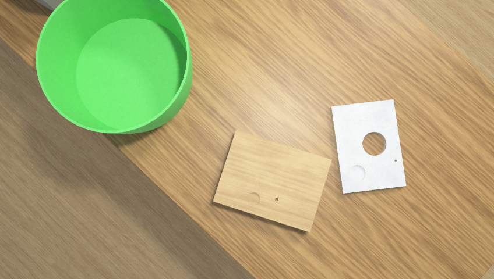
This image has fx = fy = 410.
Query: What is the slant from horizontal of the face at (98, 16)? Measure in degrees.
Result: Around 83°.
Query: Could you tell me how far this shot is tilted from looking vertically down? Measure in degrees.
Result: Around 4°.
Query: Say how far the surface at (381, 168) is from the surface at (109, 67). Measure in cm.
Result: Around 54.9 cm.
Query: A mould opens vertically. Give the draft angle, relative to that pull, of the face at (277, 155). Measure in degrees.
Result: Around 90°.
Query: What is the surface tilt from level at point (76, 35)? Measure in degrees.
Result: Around 84°.
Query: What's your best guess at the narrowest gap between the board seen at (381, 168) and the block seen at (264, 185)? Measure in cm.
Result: Around 1.7 cm.
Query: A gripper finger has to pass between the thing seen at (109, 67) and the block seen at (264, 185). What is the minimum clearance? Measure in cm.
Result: Around 10.8 cm.
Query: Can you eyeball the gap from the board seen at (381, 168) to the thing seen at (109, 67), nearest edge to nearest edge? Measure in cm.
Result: Around 26.5 cm.
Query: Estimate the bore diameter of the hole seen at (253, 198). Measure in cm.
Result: Around 2.3 cm.
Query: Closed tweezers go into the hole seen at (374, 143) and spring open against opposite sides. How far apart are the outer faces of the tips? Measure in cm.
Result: Around 4.5 cm.
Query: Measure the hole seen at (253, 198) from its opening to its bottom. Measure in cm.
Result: Around 0.4 cm.
